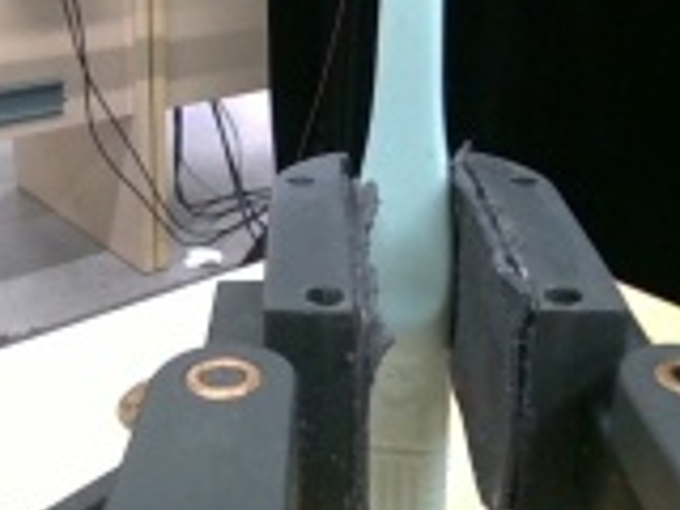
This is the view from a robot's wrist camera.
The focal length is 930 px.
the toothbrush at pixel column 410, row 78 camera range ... 10 cm
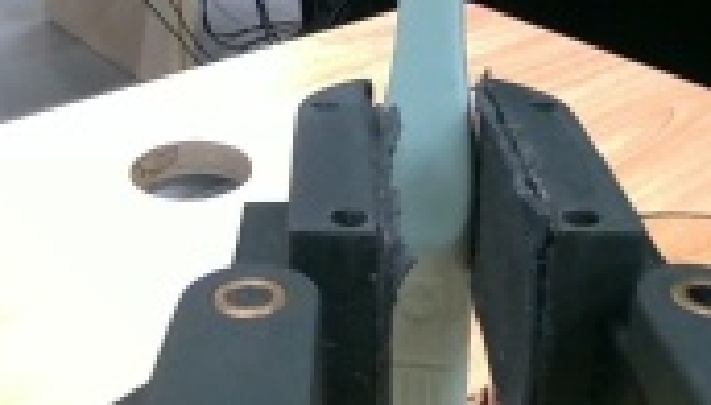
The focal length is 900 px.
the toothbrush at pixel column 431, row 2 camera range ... 9 cm
